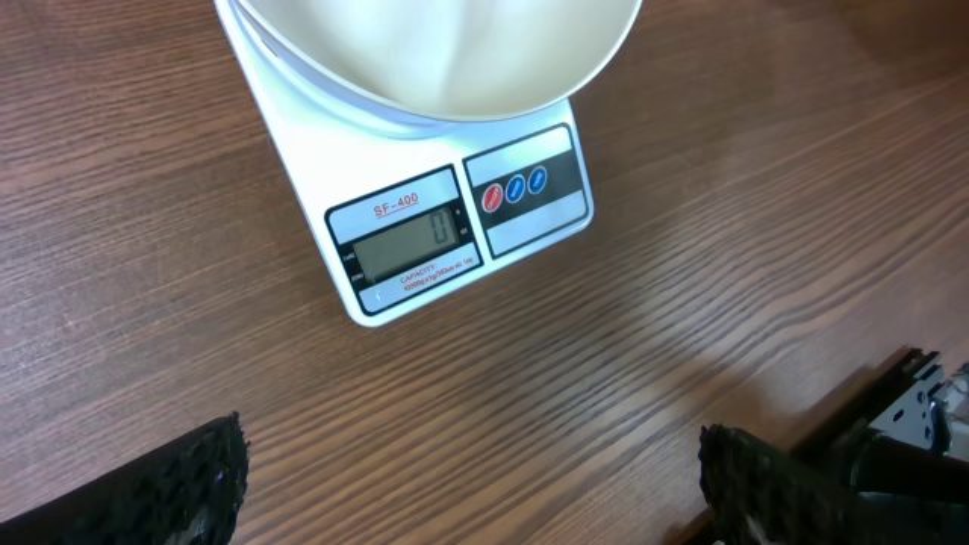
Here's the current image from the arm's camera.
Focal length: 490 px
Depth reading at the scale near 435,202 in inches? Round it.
10 inches.

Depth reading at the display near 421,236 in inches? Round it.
10 inches.

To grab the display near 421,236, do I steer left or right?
Left.

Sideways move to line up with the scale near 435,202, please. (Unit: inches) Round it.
Left by 1 inch.

